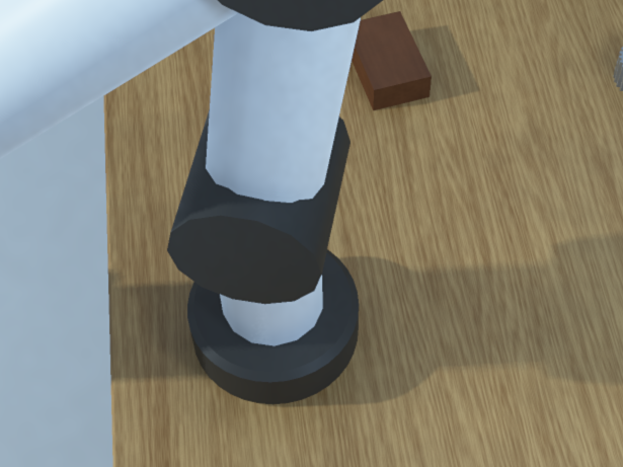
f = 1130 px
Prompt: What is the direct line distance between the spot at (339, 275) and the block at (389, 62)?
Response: 177 mm

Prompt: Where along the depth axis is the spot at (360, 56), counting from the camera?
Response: 743 mm

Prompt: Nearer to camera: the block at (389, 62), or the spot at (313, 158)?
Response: the spot at (313, 158)

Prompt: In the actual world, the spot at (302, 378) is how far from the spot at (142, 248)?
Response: 145 mm

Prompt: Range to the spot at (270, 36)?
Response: 409 mm

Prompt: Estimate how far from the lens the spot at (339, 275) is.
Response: 631 mm

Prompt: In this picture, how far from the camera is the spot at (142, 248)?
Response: 686 mm

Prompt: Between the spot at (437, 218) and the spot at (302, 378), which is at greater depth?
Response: the spot at (437, 218)

